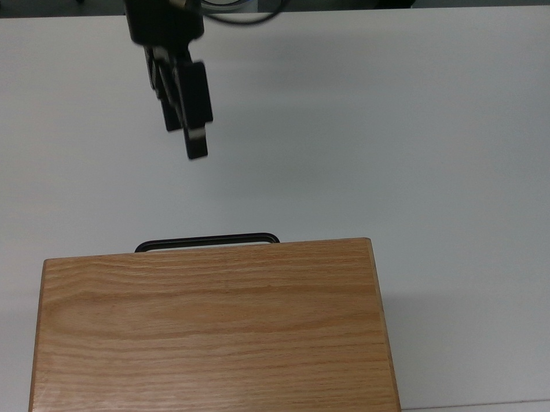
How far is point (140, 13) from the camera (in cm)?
48.4
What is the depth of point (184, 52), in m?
0.503
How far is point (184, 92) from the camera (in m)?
0.488
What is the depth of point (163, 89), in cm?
58.4
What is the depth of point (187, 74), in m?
0.484
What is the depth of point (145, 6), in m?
0.479
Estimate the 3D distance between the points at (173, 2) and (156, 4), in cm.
2.0
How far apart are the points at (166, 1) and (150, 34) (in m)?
0.034
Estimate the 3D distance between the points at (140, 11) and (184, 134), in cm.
12.4
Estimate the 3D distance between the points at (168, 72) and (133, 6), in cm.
6.8
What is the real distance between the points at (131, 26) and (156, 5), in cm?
4.2
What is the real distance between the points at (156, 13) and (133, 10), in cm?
2.5
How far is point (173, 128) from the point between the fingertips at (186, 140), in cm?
4.2
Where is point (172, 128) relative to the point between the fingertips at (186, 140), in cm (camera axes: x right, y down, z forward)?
-2.1, -1.8, 3.2
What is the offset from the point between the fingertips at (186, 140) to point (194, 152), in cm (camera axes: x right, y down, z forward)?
1.7, 1.8, -4.9
